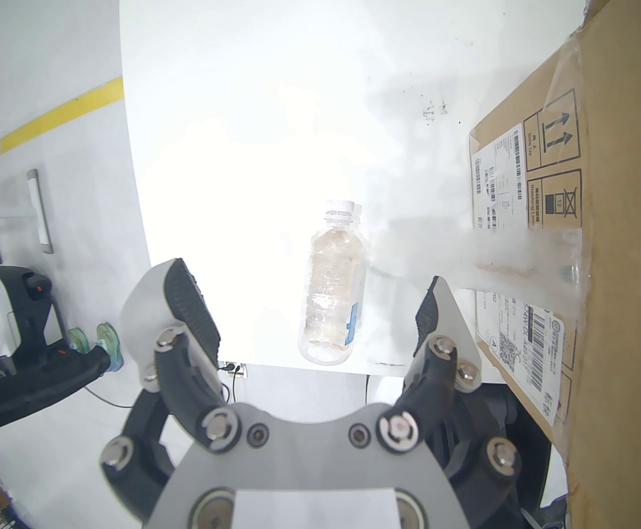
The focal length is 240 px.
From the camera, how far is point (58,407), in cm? 159.6
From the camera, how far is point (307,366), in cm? 34.4
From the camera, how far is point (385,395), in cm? 64.5
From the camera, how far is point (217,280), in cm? 35.0
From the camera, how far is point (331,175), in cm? 28.4
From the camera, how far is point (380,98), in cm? 25.5
